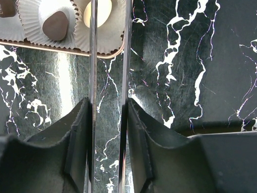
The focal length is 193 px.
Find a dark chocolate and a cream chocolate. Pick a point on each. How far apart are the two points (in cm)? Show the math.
Dark chocolate: pixel (55, 25), depth ≈ 22.4 cm
Cream chocolate: pixel (100, 11), depth ≈ 21.6 cm
Offset across the image ≈ 5.4 cm
Depth offset = 22.4 - 21.6 = 0.8 cm
Total distance = √(offset across the image² + depth offset²) = √(5.4² + 0.8²) = 5.5 cm
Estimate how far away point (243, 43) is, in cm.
23.2
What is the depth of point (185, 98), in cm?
25.8
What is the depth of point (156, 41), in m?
0.240
